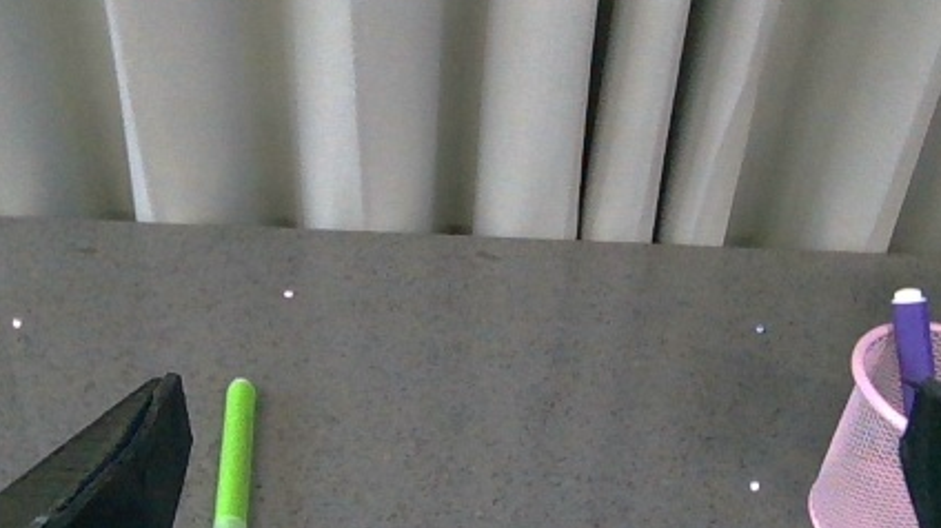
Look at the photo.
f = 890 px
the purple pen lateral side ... right
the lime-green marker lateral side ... left
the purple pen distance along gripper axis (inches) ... 10.2
